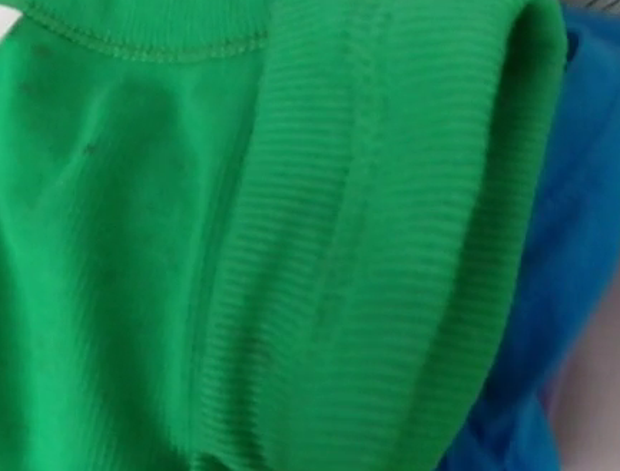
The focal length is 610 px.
which of point (x=603, y=375) and the blue garment near (x=582, y=195) does the camera see from farther away
Answer:
point (x=603, y=375)
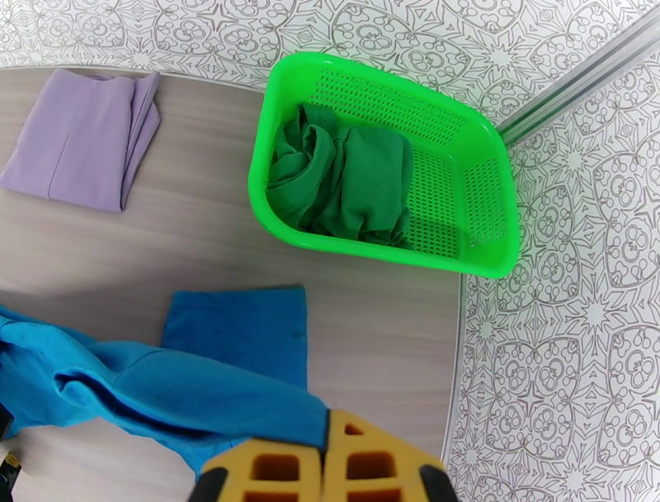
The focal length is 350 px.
which of point (x=346, y=248) and point (x=473, y=197) does the camera see from farther away
Answer:
point (x=473, y=197)
